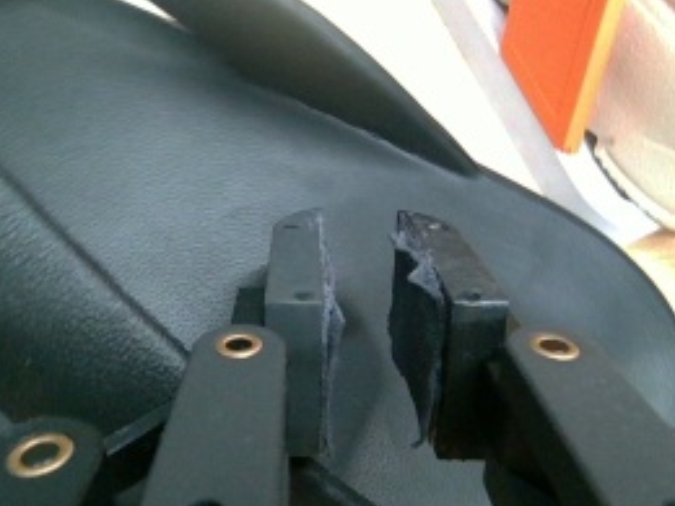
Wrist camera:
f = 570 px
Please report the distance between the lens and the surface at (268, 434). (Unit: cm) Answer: 5.7 cm
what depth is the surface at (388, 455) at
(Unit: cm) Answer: 11.1 cm
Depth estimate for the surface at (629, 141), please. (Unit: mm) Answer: 162 mm
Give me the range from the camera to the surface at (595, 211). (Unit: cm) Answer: 16.6 cm
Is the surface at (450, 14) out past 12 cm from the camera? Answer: yes
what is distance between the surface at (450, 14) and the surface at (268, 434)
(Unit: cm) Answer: 16.7 cm
